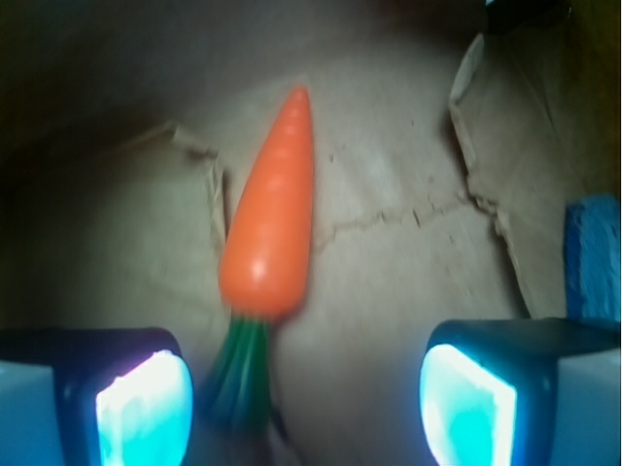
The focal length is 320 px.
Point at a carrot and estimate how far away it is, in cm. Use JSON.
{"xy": [264, 264], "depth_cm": 10.0}
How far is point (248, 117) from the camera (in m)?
0.136
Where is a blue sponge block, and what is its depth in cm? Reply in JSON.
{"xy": [593, 218], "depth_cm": 11.4}
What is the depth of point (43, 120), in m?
0.116
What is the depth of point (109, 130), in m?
0.128
